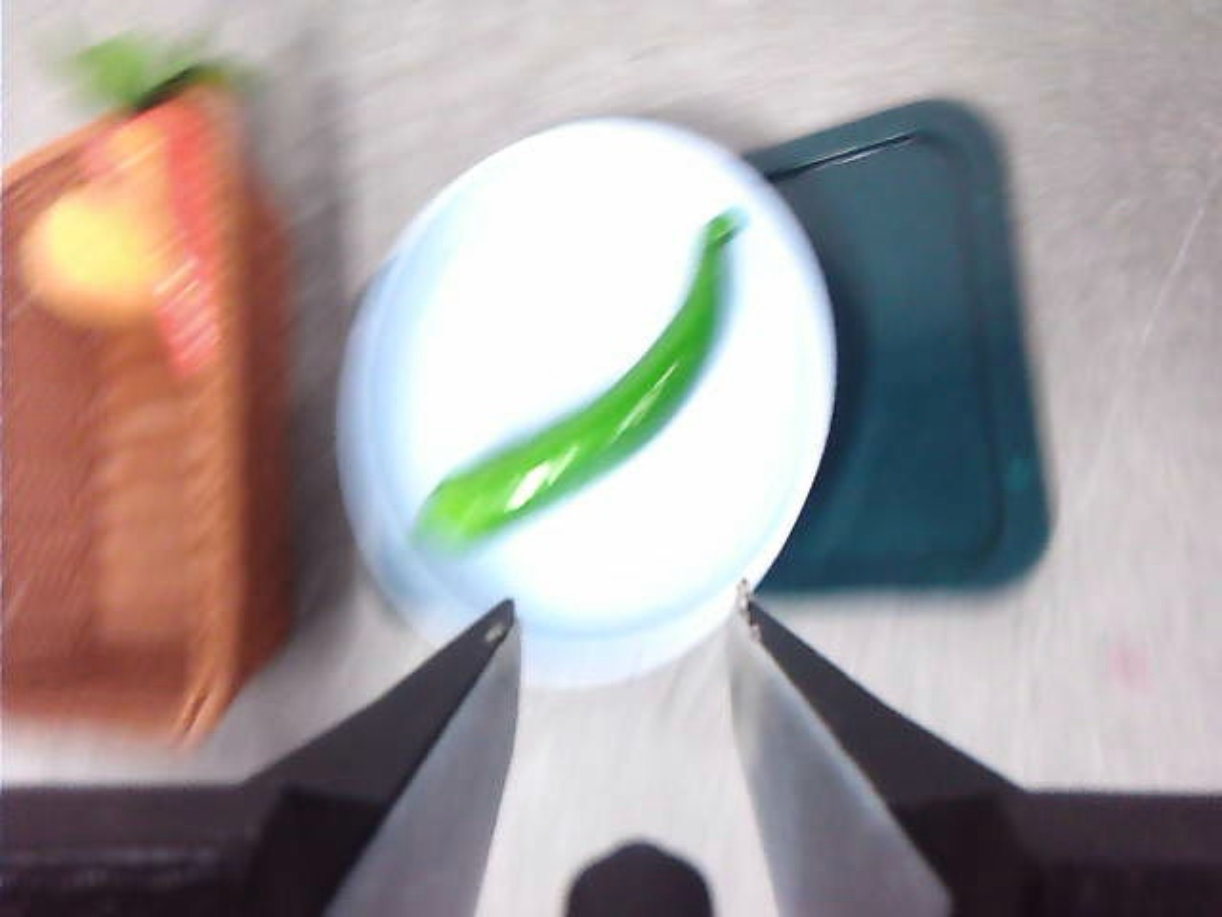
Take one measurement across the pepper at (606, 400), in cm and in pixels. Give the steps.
Actual size ≈ 13.8 cm
Edge pixels: (454, 549), (722, 288)
Apparent size = √((722 - 454)² + (549 - 288)²) = 374 px
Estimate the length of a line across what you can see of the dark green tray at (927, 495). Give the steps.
Actual size ≈ 15.3 cm
Edge pixels: (889, 111), (906, 586)
Apparent size = √((906 - 889)² + (586 - 111)²) = 475 px
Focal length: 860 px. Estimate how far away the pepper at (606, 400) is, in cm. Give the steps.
Distance from the camera = focal length × actual size / apparent size = 860 × 13.8 / 374 = 31.7 cm
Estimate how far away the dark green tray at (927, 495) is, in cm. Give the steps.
Distance from the camera = focal length × actual size / apparent size = 860 × 15.3 / 475 = 27.7 cm
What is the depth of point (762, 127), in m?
0.302
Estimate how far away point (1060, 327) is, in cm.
25.7
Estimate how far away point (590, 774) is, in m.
0.324
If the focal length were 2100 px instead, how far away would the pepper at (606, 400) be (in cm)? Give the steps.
Distance from the camera = focal length × actual size / apparent size = 2100 × 13.8 / 374 = 77.5 cm
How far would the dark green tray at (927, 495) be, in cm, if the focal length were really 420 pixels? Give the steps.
Distance from the camera = focal length × actual size / apparent size = 420 × 15.3 / 475 = 13.5 cm
